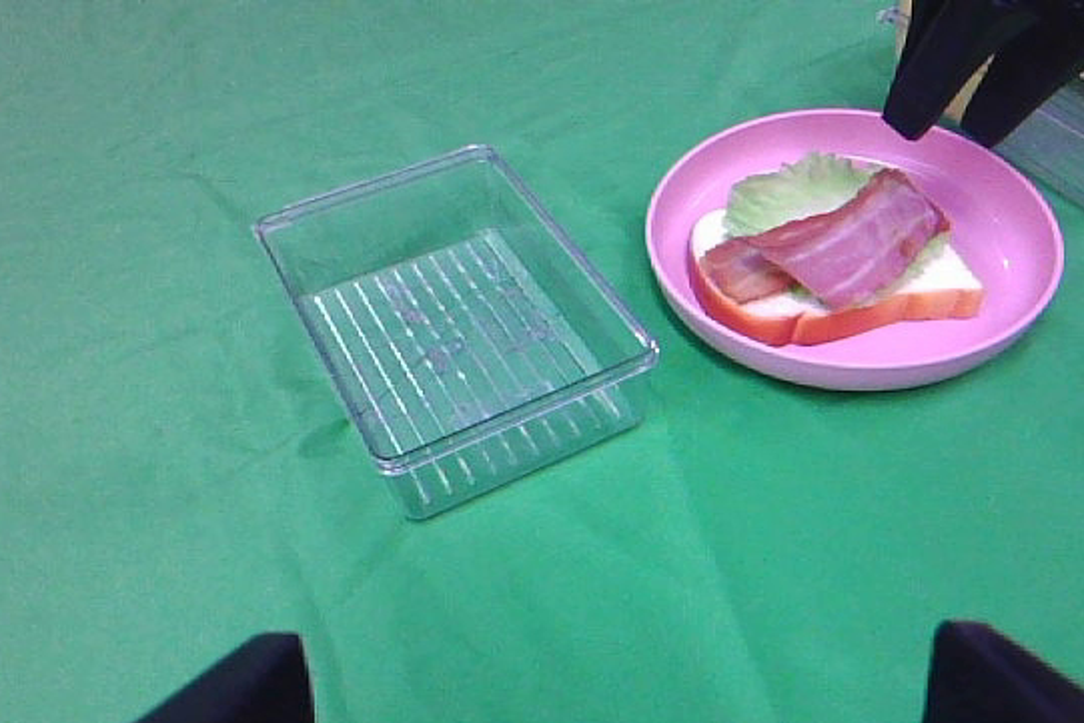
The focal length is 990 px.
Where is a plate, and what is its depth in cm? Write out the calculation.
Position in the image: (1008, 241)
Opposite edges: (648, 249), (1062, 249)
Size in the image = 1062 - 648 = 414 px
True size ≈ 20.7 cm
Distance = focal length * true size / size in the image = 990 * 20.7 / 414 = 49.5 cm
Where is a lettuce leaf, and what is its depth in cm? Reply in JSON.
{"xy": [812, 185], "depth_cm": 54.2}
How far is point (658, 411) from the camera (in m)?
0.476
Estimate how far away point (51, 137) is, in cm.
65.0
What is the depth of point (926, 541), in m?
0.423
